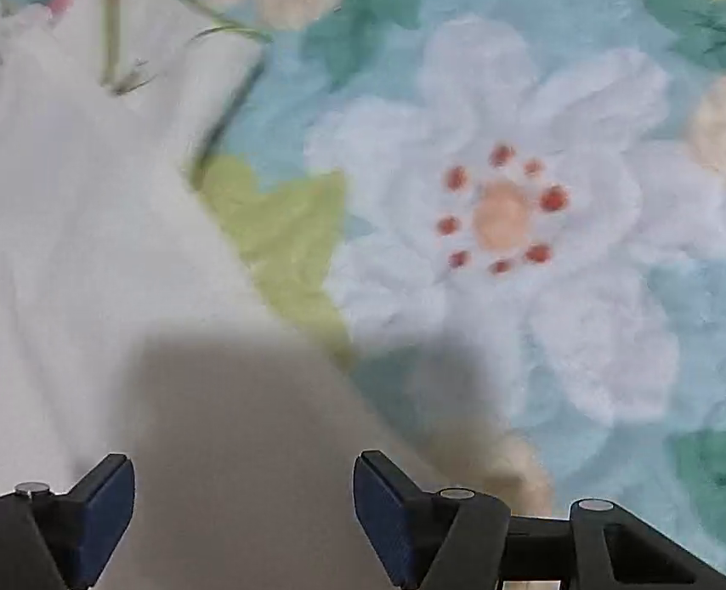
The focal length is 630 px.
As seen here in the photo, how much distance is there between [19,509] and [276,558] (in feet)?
0.372

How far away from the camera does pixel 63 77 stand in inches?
12.69

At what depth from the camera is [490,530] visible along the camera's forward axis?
86 mm

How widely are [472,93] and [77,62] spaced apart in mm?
237

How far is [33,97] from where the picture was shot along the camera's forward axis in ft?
1.074

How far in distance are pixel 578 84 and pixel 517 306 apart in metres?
0.082

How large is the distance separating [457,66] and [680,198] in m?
0.095

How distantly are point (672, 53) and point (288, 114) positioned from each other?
0.493 ft

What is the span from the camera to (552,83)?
205 mm

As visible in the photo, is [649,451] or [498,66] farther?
[498,66]

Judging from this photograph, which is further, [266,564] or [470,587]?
[266,564]

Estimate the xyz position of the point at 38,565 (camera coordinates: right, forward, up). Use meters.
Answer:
(-0.039, 0.065, -0.033)

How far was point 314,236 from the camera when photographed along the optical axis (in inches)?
8.71

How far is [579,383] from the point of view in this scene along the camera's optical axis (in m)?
0.167

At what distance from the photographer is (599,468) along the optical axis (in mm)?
157

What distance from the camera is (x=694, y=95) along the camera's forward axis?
18.1 centimetres

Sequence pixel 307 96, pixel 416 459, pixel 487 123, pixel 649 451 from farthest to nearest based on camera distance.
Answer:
1. pixel 307 96
2. pixel 487 123
3. pixel 416 459
4. pixel 649 451

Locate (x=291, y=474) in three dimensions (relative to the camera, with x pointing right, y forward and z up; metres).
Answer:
(-0.021, 0.189, -0.055)

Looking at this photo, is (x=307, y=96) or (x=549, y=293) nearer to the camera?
(x=549, y=293)

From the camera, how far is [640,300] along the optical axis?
0.551 feet

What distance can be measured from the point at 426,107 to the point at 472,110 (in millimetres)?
17

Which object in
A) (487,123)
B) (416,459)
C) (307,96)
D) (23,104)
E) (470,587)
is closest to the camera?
(470,587)

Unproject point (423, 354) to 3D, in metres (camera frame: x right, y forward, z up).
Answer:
(0.018, 0.189, -0.017)
